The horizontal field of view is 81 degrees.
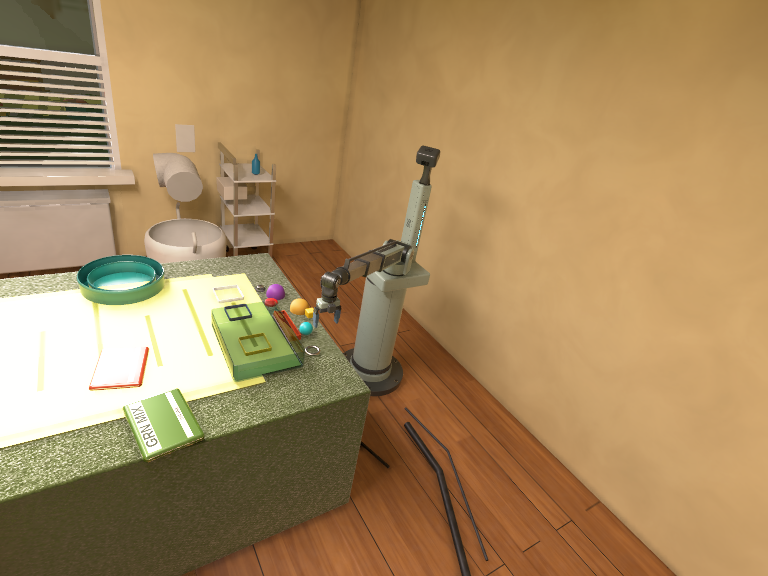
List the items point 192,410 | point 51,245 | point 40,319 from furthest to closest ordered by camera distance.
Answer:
point 51,245 → point 40,319 → point 192,410

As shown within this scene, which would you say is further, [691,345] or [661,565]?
[661,565]

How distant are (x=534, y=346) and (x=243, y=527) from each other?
6.308ft

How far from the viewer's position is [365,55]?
13.164ft

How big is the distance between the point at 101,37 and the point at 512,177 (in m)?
3.03

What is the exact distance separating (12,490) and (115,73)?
309.3cm

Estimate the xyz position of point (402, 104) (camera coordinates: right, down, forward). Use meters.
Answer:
(0.151, -1.496, 3.653)

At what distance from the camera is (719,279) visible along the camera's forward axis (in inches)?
76.11

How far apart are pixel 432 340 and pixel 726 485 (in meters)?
2.08

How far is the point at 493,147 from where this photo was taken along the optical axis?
2.90 meters

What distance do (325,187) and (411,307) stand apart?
5.510 feet

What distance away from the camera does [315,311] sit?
1973 mm

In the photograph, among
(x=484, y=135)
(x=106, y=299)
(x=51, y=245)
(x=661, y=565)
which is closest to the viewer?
(x=106, y=299)

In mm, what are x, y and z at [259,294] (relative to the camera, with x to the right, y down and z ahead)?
(-678, 35, 2438)

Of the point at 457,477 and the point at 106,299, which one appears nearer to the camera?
the point at 106,299

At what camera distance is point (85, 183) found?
3433 mm

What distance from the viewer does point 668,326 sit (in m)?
2.14

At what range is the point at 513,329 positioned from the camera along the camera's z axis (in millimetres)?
2971

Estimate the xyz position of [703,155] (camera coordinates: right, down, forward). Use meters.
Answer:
(1.370, -0.568, 1.920)

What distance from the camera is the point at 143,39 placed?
3.30 meters

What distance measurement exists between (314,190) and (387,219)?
1029 mm

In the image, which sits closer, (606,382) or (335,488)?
(335,488)

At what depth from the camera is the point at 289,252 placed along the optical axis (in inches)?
182.17
